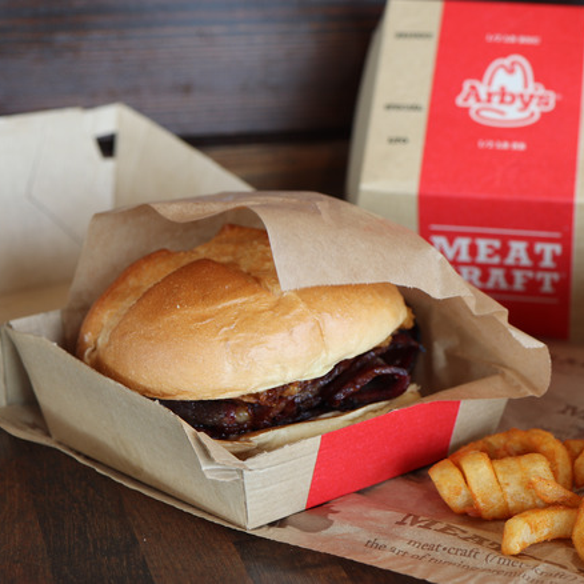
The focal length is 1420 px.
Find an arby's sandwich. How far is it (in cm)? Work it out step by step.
Location: (247, 339)
Opposite edges: (84, 320), (415, 358)
Size in the image = √((415 - 84)² + (358 - 320)²) = 333 px
Physical size ≈ 10.8 cm
Distance from the camera = focal length · physical size / size in the image = 1420 · 10.8 / 333 = 46.1 cm
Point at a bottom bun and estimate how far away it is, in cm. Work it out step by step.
Location: (314, 427)
Opposite edges: (226, 448), (420, 395)
Size in the image = √((420 - 226)² + (448 - 395)²) = 201 px
Physical size ≈ 6.5 cm
Distance from the camera = focal length · physical size / size in the image = 1420 · 6.5 / 201 = 45.9 cm
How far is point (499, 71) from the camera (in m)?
0.573
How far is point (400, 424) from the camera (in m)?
0.460
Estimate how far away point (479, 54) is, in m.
0.578
